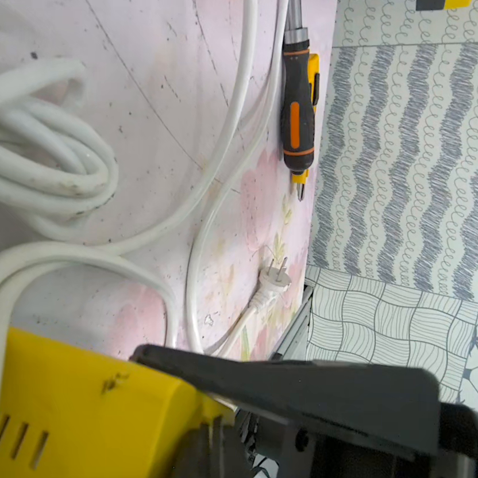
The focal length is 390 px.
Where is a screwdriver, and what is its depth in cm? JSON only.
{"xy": [299, 62], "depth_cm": 36.9}
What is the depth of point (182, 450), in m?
0.086
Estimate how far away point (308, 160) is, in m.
0.409
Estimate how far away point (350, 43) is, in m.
0.618
